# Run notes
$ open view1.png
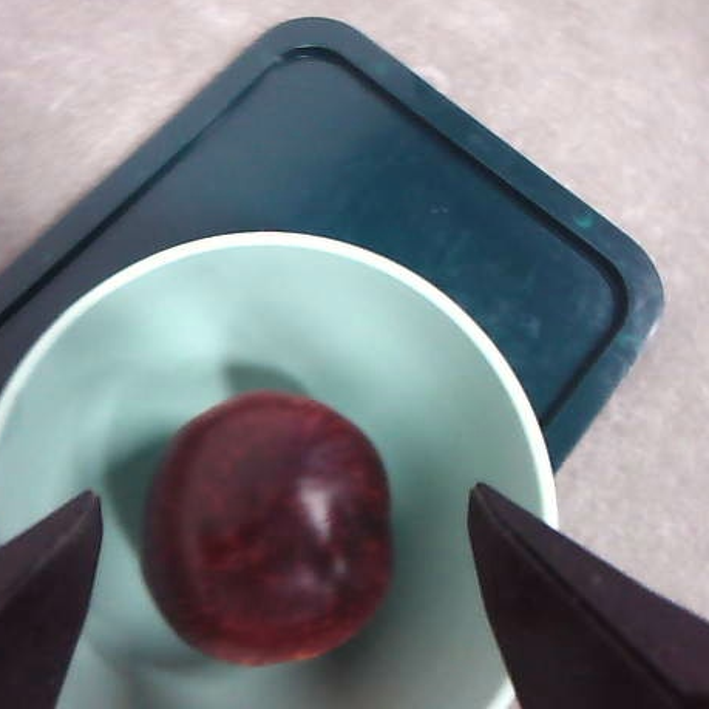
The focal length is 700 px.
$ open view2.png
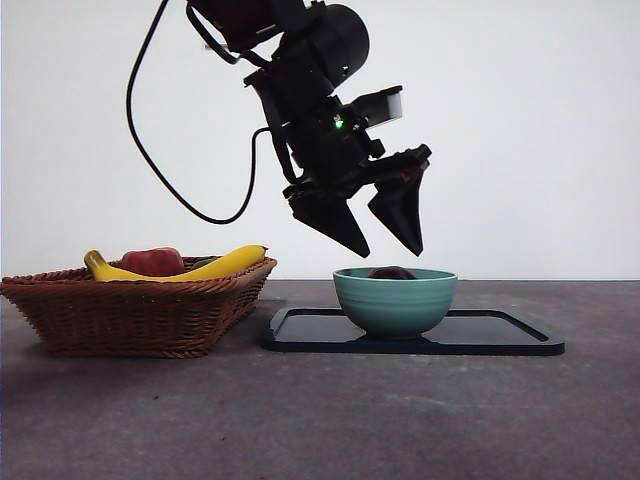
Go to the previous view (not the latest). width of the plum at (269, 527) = 5.8 centimetres
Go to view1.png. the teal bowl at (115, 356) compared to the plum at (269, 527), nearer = The plum
